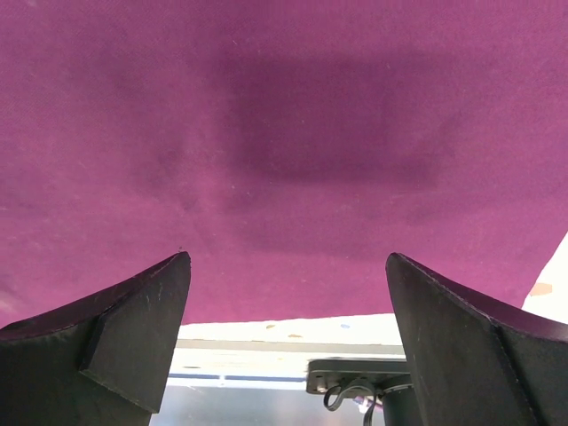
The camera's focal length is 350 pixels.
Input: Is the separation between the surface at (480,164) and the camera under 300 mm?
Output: yes
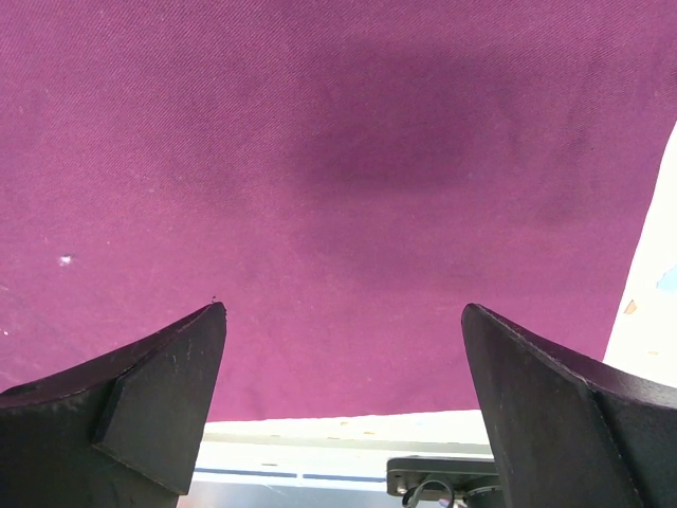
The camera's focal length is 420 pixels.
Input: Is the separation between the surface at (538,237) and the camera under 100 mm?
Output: no
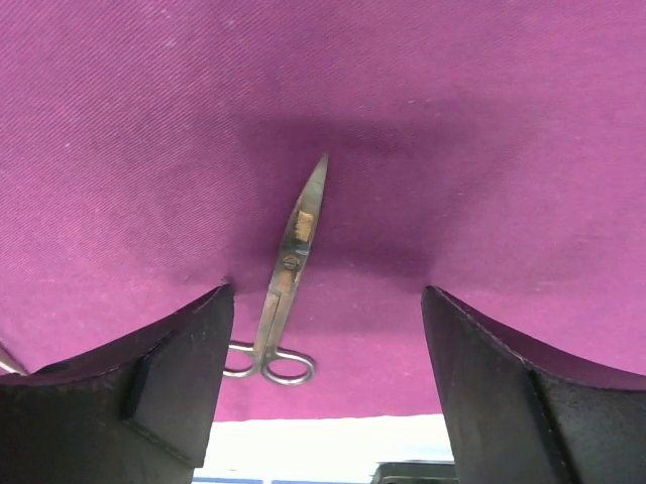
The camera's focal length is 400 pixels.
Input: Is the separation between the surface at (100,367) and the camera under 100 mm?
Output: yes
